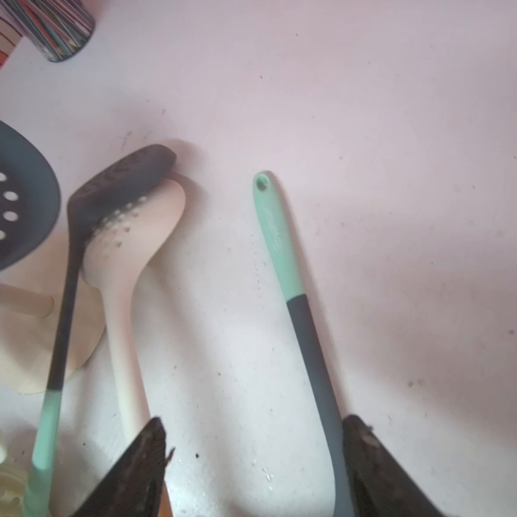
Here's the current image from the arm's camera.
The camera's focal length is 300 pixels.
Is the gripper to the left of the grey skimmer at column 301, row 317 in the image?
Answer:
Yes
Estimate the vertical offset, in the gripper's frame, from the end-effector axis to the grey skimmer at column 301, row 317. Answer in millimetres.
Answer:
Down by 34 mm
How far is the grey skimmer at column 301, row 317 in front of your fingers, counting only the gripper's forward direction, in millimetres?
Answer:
106 mm
